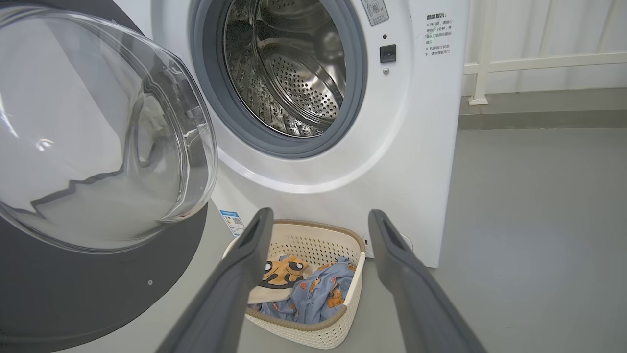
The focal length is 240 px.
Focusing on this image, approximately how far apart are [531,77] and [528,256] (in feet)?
2.951

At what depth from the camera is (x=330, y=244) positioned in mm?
552

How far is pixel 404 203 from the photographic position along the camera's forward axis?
0.440m

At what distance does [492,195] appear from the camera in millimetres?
693

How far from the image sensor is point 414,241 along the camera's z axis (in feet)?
1.596

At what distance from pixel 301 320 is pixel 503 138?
1.013 meters

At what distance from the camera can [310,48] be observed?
0.682 meters

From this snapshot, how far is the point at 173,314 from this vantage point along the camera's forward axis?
22.36 inches

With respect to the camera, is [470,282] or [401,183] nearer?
[401,183]

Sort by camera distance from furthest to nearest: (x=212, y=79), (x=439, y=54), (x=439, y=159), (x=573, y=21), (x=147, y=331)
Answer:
(x=573, y=21), (x=147, y=331), (x=212, y=79), (x=439, y=159), (x=439, y=54)

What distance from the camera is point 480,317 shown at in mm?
436

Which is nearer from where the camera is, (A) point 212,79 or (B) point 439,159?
(B) point 439,159

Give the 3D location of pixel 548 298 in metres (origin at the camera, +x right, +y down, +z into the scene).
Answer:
(0.450, 0.235, 0.435)

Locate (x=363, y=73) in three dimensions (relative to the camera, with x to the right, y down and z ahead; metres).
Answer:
(0.076, -0.148, 0.353)

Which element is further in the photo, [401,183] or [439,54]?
[401,183]

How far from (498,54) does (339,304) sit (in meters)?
1.150

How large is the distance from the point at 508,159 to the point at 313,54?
0.741 meters

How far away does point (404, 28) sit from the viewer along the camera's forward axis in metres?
0.298

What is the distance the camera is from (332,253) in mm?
560

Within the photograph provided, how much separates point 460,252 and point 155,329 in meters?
0.729

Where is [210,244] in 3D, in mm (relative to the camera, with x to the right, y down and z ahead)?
(-314, 219, 755)

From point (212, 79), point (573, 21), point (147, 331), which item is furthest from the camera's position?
point (573, 21)

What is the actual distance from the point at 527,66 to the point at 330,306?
1167mm
